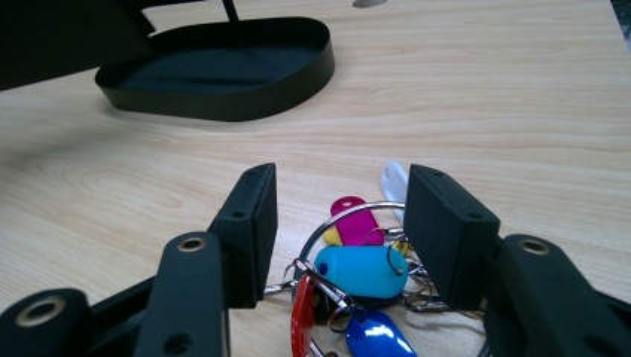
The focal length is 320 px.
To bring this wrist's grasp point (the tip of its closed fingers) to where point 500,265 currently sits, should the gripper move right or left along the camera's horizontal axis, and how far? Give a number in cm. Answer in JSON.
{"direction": "right", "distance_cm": 3.0}

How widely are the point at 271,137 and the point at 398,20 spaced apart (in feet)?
0.764

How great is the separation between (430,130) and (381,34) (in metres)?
0.181

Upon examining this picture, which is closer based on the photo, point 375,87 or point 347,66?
point 375,87

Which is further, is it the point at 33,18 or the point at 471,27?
the point at 471,27

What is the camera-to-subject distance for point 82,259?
21.2 cm

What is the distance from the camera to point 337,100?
282 mm

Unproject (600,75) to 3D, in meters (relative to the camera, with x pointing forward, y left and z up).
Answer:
(0.233, -0.207, 0.075)

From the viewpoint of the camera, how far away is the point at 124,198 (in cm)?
24.8

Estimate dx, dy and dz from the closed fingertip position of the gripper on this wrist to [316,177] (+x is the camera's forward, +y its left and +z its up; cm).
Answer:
(10.8, 0.8, 0.7)

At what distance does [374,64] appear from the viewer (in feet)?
1.031

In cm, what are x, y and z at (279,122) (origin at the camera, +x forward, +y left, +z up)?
(27.8, 3.1, 4.8)

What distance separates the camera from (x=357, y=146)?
234mm

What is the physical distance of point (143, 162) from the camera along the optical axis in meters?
0.278

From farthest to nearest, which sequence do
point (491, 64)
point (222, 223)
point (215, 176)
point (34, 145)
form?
point (34, 145) → point (491, 64) → point (215, 176) → point (222, 223)

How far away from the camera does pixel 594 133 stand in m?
0.196

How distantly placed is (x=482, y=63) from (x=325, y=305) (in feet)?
0.813

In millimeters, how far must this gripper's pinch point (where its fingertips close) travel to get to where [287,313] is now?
77

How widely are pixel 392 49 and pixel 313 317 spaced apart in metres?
0.278

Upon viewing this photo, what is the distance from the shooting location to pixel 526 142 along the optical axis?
20.3 cm

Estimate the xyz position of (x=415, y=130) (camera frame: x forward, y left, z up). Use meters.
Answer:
(0.233, -0.073, 0.035)

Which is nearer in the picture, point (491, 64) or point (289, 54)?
point (491, 64)

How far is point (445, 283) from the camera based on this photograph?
0.080 metres

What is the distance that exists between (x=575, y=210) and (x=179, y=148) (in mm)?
281

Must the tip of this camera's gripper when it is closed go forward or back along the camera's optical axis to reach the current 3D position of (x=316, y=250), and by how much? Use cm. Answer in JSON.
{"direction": "forward", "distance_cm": 6.5}

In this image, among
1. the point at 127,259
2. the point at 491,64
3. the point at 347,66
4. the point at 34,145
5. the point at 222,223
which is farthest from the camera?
the point at 34,145
